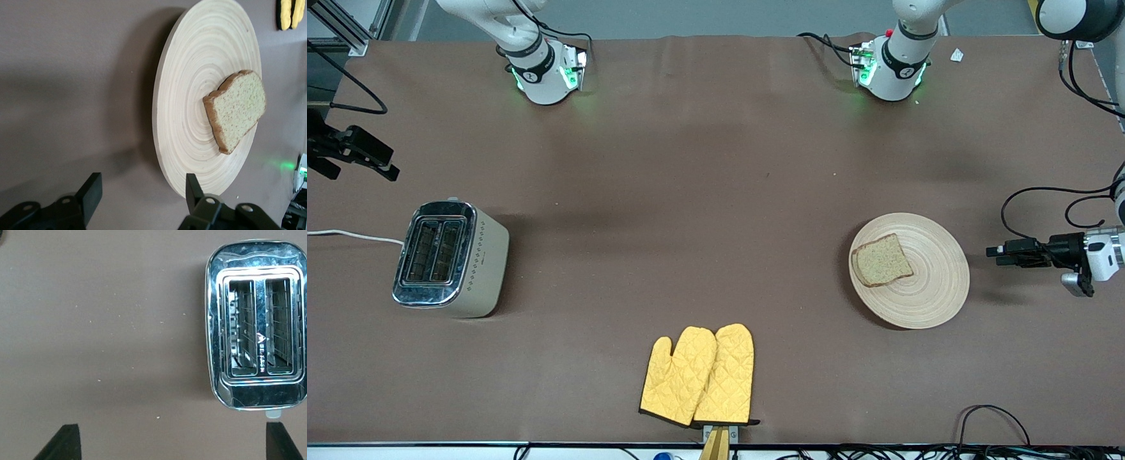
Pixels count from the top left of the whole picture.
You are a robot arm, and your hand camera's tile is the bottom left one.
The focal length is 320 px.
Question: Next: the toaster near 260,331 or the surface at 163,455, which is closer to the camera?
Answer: The toaster near 260,331

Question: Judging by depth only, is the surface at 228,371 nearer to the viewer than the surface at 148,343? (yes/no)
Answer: Yes

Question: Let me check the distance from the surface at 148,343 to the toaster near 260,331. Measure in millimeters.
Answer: 266 mm

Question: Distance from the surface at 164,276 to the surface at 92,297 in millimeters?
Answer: 151 mm

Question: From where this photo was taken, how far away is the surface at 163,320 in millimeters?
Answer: 635 mm

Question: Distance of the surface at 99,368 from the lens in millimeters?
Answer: 667 mm

